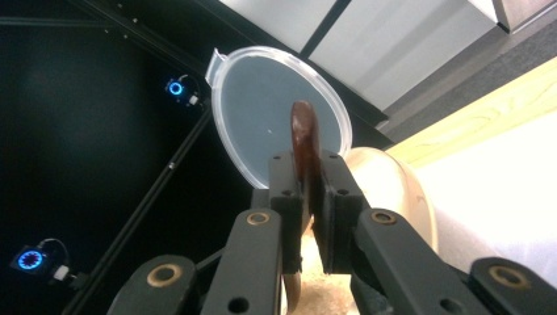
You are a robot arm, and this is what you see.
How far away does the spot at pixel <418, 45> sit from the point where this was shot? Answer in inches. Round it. 61 in or so.
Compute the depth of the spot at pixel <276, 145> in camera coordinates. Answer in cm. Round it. Around 26 cm.
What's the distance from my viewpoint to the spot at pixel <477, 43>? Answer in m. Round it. The camera is 1.46 m from the spot at pixel <477, 43>.
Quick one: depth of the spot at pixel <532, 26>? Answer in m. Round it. It's 1.28 m away.
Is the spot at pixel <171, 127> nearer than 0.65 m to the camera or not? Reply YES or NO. NO
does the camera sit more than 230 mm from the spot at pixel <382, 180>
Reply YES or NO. NO
